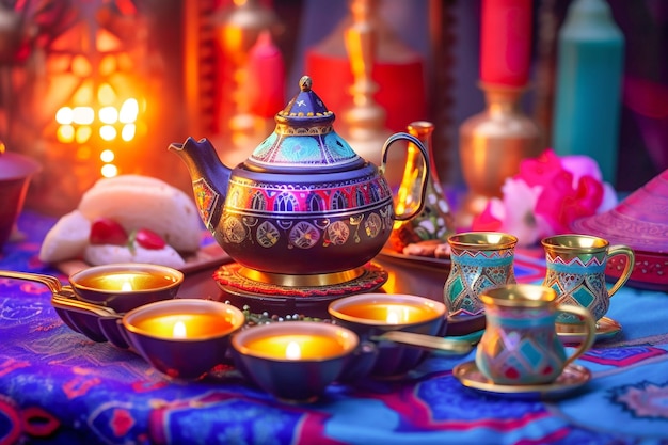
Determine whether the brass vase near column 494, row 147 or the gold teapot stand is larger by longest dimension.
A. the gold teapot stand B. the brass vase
B
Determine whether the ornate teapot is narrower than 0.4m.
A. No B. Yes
B
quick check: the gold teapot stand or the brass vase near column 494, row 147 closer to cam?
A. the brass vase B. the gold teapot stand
B
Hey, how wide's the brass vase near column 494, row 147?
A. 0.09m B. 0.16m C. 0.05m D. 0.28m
A
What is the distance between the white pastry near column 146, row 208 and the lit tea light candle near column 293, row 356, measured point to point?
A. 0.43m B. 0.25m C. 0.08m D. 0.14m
A
